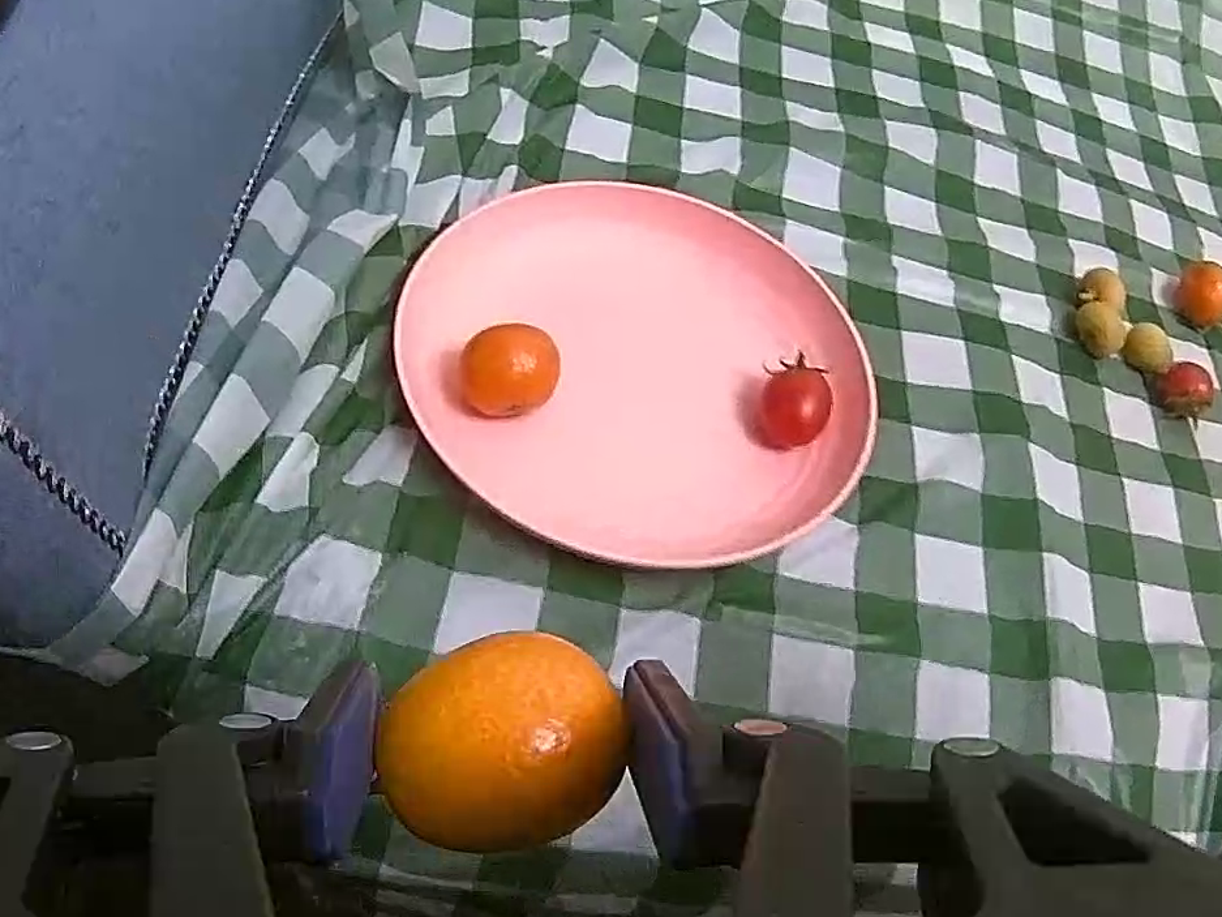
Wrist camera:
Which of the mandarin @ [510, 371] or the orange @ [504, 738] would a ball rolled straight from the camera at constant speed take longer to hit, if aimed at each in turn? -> The mandarin
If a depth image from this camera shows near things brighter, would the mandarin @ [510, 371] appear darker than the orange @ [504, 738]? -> Yes
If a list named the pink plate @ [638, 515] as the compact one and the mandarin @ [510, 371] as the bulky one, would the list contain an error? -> Yes
